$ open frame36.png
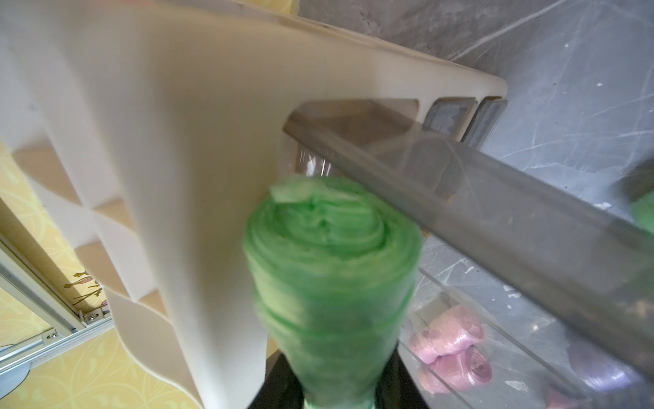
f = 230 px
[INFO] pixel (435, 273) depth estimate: 29.6 cm.
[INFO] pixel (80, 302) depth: 47.2 cm.
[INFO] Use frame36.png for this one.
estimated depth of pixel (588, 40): 16.1 cm.
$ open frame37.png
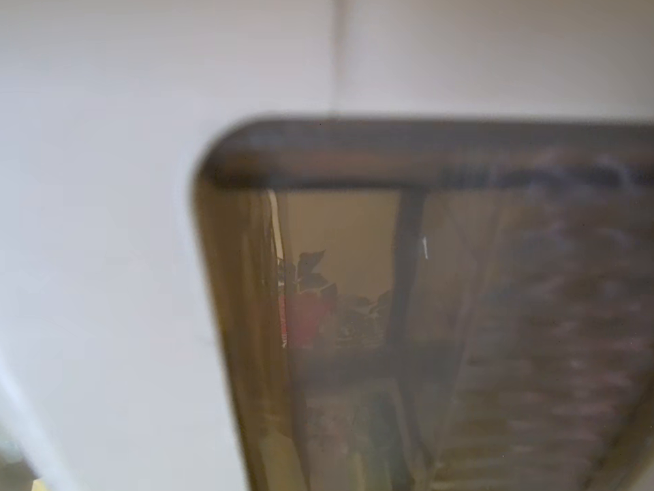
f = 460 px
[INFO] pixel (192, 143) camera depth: 4.5 cm.
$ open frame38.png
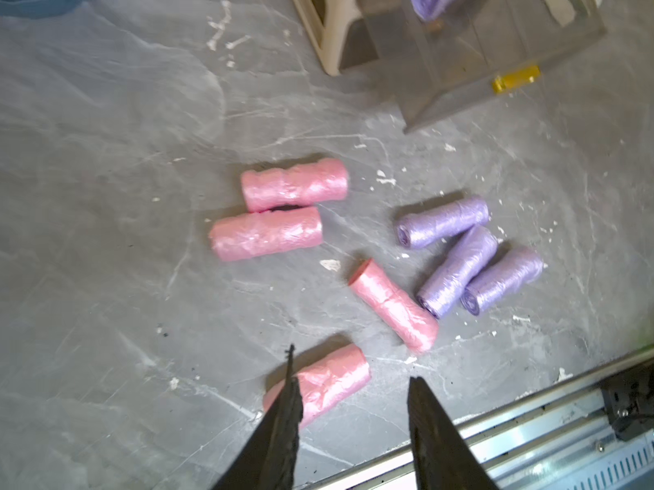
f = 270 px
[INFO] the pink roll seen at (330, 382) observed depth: 25.2 cm.
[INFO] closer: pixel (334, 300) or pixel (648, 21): Pixel (334, 300).
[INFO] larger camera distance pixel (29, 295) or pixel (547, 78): Pixel (547, 78).
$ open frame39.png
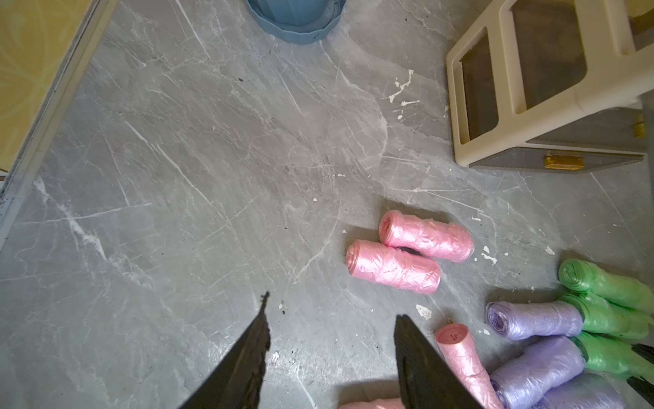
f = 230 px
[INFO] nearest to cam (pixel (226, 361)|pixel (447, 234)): Pixel (226, 361).
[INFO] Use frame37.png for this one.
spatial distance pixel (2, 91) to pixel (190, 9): 1.7 cm.
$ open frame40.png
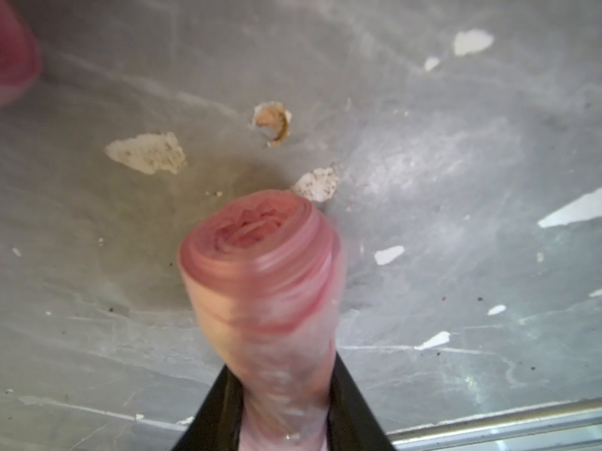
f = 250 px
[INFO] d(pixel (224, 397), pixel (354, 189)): 6.7 cm.
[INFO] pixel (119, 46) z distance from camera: 5.6 cm.
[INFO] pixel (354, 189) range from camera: 8.0 cm.
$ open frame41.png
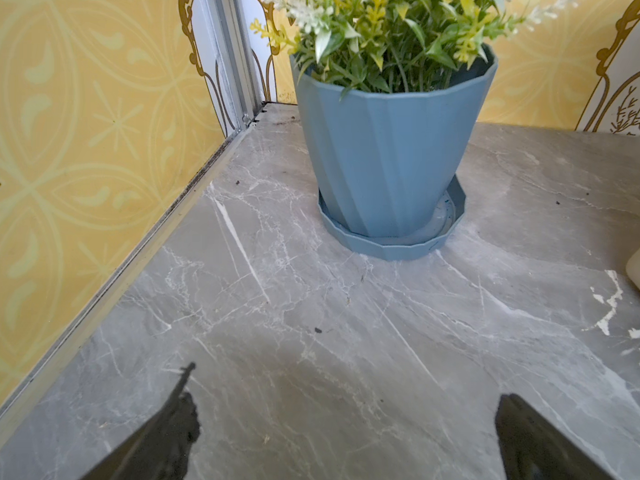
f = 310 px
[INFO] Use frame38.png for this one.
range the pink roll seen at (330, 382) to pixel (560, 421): 29.8 cm.
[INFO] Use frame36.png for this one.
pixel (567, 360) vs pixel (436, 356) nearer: Pixel (567, 360).
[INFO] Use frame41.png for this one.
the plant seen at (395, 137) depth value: 17.2 cm.
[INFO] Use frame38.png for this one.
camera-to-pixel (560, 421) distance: 31.2 cm.
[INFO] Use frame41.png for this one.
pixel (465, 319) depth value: 20.8 cm.
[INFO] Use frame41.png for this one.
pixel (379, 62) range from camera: 15.1 cm.
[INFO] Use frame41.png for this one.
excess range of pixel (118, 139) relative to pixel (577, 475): 24.1 cm.
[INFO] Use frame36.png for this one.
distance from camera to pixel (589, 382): 21.4 cm.
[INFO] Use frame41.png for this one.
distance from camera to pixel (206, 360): 20.6 cm.
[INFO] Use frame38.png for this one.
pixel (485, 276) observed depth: 29.0 cm.
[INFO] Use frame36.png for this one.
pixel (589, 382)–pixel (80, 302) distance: 80.4 cm.
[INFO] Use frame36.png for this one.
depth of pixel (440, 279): 29.4 cm.
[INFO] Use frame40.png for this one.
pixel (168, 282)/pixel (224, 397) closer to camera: Pixel (224, 397).
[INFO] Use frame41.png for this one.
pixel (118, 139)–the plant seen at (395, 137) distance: 26.7 cm.
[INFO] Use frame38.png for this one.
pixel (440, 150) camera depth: 32.8 cm.
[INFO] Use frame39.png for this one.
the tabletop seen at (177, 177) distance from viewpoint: 24.9 cm.
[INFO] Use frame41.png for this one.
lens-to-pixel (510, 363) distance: 18.6 cm.
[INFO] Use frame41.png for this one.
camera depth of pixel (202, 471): 16.7 cm.
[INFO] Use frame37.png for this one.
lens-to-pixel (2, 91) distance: 4.3 cm.
